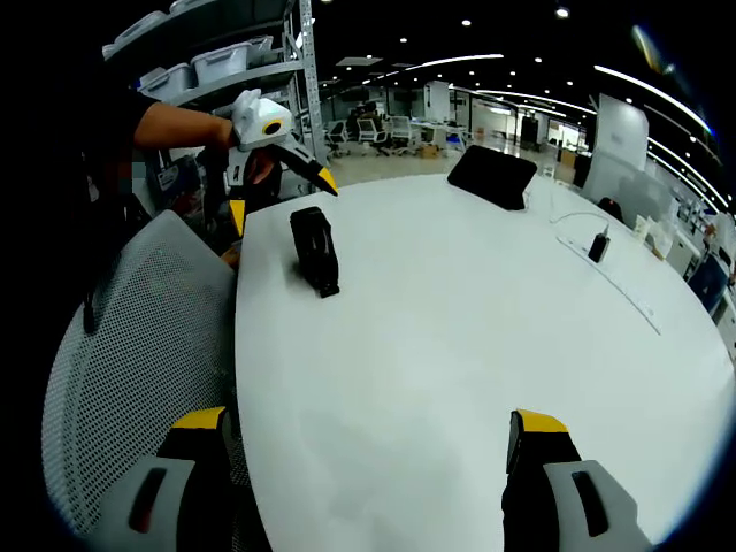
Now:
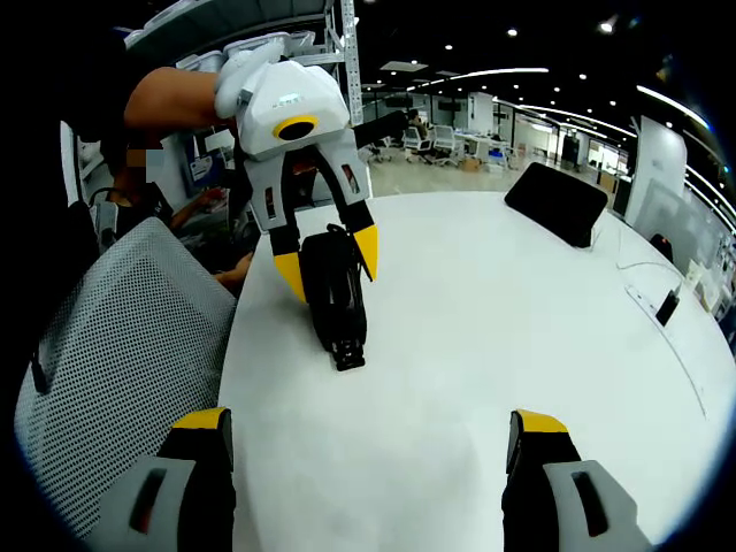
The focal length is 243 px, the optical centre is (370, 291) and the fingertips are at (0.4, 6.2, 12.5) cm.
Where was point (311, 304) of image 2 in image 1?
[300, 257]
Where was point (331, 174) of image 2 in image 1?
[303, 165]
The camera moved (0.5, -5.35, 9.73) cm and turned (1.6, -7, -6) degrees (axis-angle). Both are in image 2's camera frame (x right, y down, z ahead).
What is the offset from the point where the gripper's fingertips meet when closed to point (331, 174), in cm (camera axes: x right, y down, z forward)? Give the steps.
Same point in image 1: (303, 165)
Lens distortion: too large to triangulate
Estimated depth ≈ 17.8 cm
Right of the camera ≈ -3.1 cm
Down from the camera ≈ -9.4 cm
From the fingertips = (right, down, depth) − fingertips = (-3.1, -9.4, 17.8) − (0.4, 6.2, 12.5) = (-3.5, -15.6, 5.3) cm
If I closed now, would that point be between the fingertips? no
